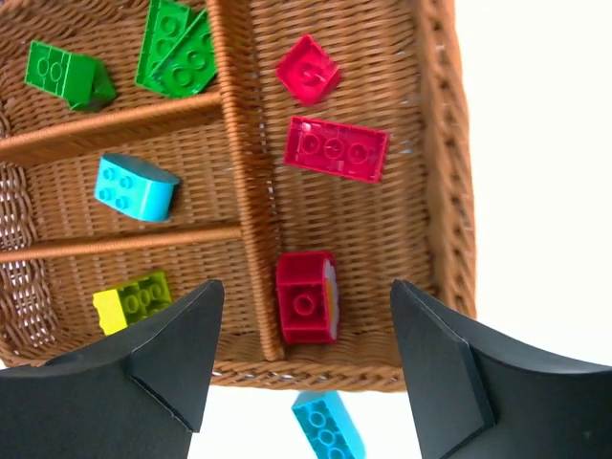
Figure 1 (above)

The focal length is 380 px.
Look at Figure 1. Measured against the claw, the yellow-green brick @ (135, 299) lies left.
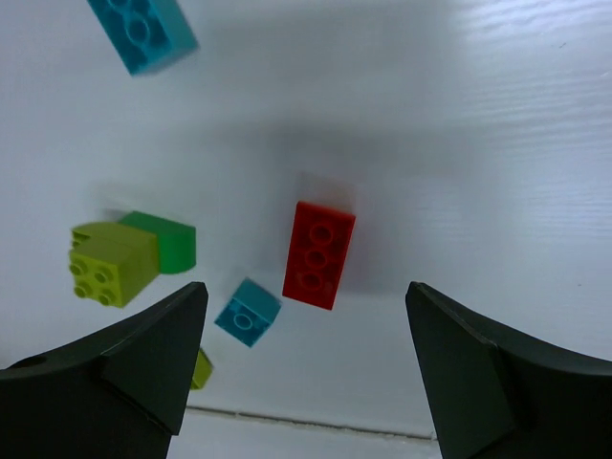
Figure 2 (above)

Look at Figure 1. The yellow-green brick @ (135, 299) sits 282 mm from the camera.
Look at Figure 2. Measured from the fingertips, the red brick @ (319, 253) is 63 mm away.
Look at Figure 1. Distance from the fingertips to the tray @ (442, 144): 107 mm.
